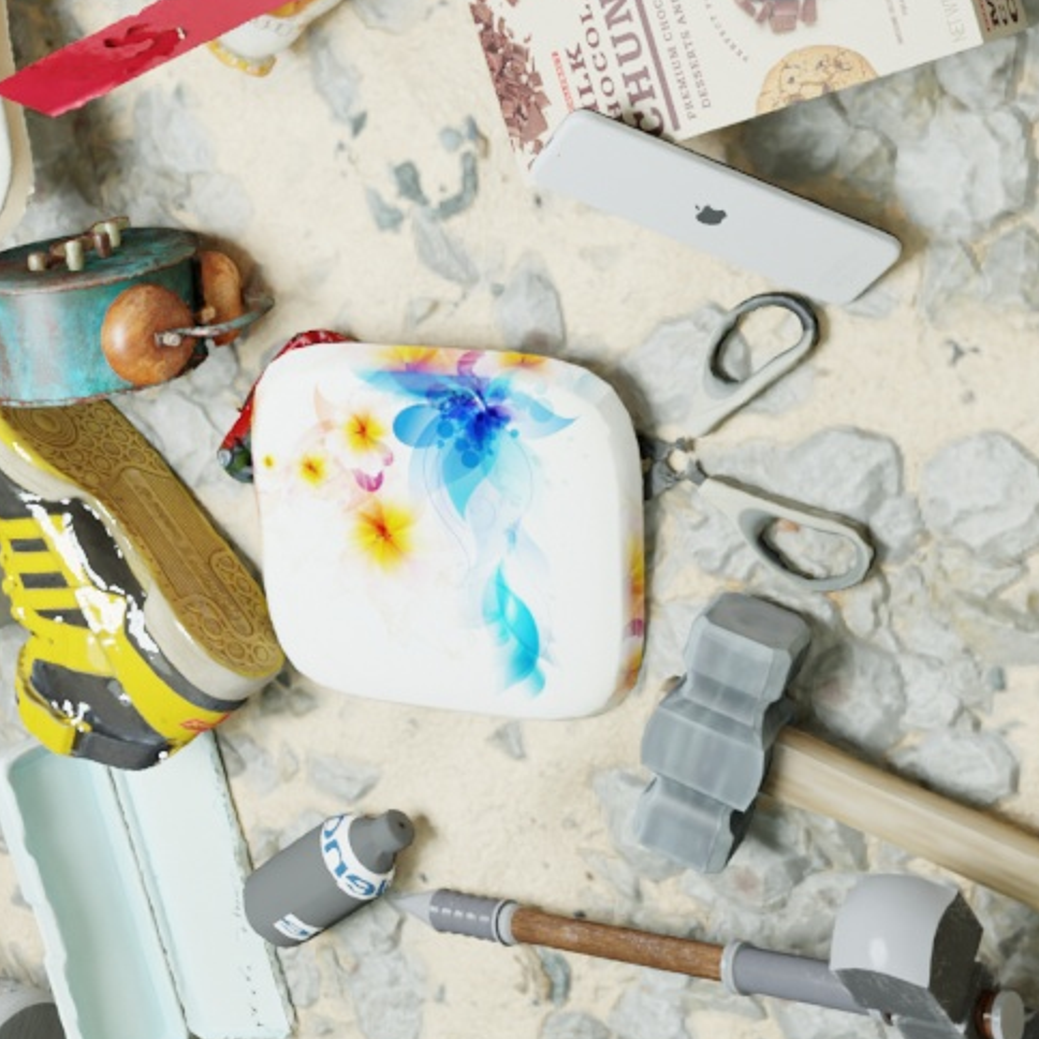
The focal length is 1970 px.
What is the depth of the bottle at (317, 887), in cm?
100.3
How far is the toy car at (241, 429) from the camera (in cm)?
95.2
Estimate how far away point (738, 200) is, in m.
0.78
